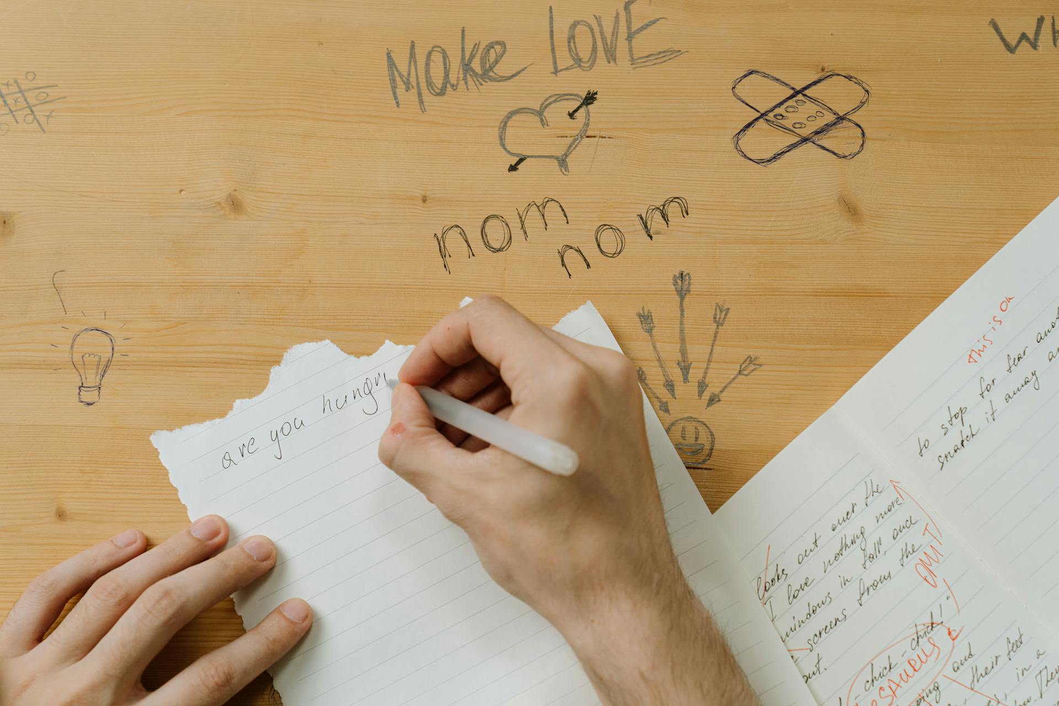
**Can you tell how far the white pen is from the camera?
1: 19.5 centimetres
2: 83.9 centimetres
3: 51.6 centimetres
4: 31.8 centimetres**
3: 51.6 centimetres

